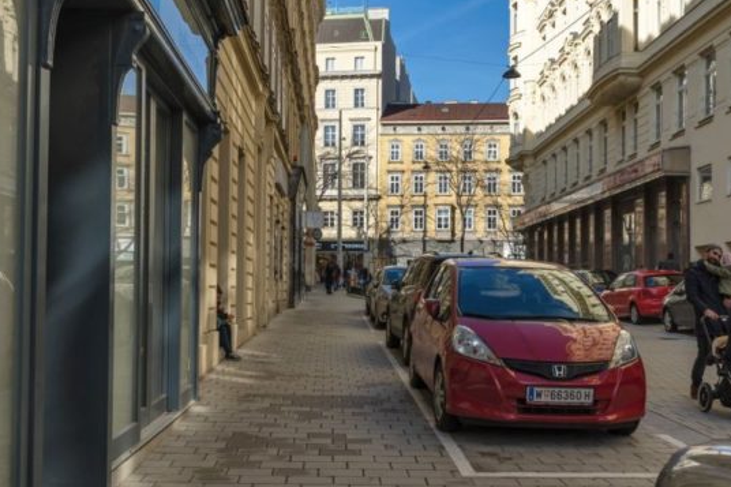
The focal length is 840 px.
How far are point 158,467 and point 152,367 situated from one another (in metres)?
1.15

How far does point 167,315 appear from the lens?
24.6ft

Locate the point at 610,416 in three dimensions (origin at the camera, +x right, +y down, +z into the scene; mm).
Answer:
(2027, 1434, 6816)

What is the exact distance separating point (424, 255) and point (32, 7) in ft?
37.6

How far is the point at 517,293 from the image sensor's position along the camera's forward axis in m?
8.11

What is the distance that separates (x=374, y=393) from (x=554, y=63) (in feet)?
127

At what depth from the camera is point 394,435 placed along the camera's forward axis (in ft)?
23.7

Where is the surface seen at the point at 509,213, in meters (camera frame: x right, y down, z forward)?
(13.02, -2.70, 75.25)

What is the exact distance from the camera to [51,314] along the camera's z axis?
505cm

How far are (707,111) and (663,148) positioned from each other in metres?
2.90

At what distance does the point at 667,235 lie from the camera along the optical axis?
96.4ft

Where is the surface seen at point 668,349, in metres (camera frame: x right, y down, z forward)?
(5.61, 1.96, 15.21)

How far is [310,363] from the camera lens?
12426 mm

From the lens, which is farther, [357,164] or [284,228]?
[357,164]

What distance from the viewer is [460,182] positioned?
196 ft

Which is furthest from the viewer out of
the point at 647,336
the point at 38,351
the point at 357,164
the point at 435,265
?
the point at 357,164

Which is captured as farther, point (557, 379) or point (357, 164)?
point (357, 164)

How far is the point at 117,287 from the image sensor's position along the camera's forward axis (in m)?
5.78

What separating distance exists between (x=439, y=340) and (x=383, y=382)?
289 cm

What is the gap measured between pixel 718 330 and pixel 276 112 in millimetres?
13522

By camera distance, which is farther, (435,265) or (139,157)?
(435,265)

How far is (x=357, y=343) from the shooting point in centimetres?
1608

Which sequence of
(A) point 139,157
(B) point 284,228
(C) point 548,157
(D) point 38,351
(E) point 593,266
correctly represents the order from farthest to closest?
(C) point 548,157 > (E) point 593,266 > (B) point 284,228 > (A) point 139,157 > (D) point 38,351
